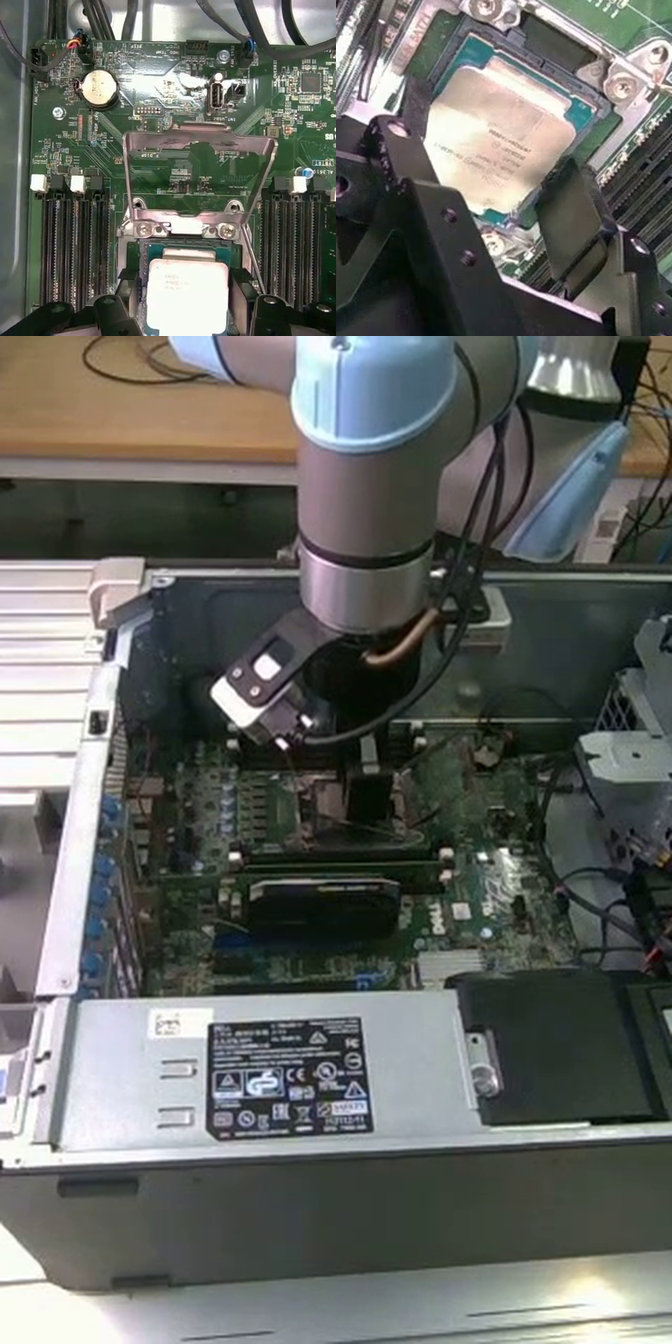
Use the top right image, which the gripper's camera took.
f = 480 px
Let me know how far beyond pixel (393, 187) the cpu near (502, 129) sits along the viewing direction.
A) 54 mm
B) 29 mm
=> A) 54 mm
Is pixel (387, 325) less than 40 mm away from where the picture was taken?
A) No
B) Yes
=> A) No
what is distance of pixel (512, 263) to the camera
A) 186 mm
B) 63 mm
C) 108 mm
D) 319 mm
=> A) 186 mm
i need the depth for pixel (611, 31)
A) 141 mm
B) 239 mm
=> A) 141 mm
